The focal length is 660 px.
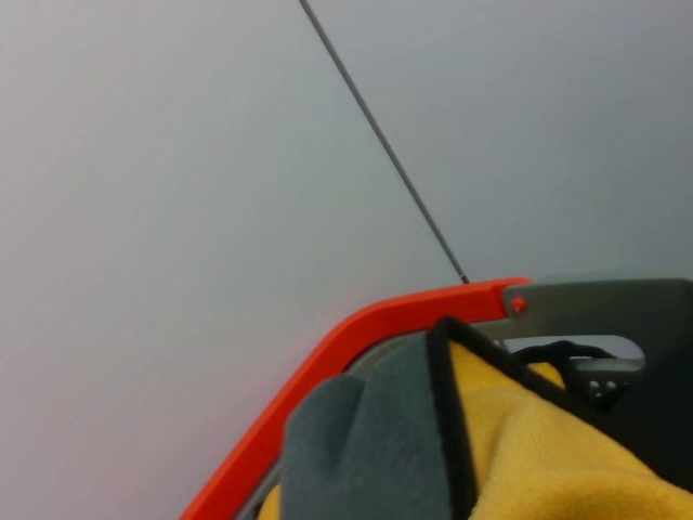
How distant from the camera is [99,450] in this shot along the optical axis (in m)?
0.334

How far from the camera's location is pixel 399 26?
1.295 ft

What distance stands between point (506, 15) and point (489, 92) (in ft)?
0.151

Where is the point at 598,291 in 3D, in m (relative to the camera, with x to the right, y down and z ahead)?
(0.125, 0.014, 0.321)

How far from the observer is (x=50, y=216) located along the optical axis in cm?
33.1

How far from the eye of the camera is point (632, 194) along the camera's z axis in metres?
0.470

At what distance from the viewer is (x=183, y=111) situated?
0.372 m

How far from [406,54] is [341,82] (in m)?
0.047

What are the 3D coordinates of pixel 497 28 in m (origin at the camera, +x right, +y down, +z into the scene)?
(0.098, -0.145, 0.411)

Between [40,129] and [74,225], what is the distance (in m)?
0.050

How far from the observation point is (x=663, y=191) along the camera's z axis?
1.560 feet

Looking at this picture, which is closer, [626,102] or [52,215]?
[52,215]

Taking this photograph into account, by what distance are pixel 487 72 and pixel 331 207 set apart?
0.425ft

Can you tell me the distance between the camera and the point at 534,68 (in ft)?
1.394

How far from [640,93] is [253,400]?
0.325 metres

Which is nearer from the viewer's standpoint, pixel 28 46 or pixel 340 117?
pixel 28 46

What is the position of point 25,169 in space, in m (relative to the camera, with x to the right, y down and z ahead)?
(-0.154, -0.046, 0.327)

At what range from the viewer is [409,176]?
42.8cm

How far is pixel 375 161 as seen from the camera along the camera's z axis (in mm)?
437

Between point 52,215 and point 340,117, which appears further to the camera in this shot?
point 340,117

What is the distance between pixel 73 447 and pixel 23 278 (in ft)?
0.283
